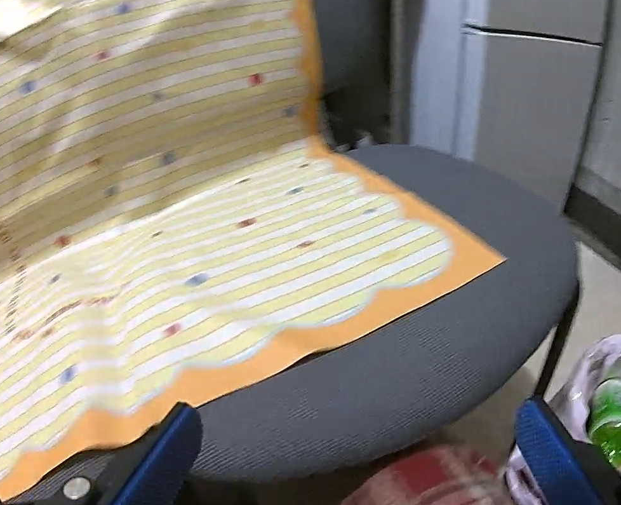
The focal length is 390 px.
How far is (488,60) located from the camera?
1.838ft

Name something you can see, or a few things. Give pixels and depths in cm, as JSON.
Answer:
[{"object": "bottle", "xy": [610, 417], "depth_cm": 31.8}, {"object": "chair seat", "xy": [359, 391], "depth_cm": 22.3}]

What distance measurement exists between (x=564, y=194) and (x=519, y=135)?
0.406 m

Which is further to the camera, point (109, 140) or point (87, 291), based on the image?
point (109, 140)

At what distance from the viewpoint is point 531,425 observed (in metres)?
0.089

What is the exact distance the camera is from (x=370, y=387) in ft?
0.736

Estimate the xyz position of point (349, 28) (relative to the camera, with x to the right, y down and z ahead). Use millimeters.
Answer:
(43, -306, 467)

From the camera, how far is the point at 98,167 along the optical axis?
40.6 centimetres

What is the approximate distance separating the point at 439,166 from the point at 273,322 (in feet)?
0.947

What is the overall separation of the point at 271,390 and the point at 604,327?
3.004 feet

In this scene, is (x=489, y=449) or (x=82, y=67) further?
(x=489, y=449)

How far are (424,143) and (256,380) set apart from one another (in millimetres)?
694

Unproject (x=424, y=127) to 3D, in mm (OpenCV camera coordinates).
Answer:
(230, -265, 766)

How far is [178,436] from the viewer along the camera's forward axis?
0.091 m

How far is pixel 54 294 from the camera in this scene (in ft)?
1.104

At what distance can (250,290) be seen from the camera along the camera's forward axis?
30.4 centimetres

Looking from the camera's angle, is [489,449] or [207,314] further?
[489,449]

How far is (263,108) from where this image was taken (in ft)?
1.561
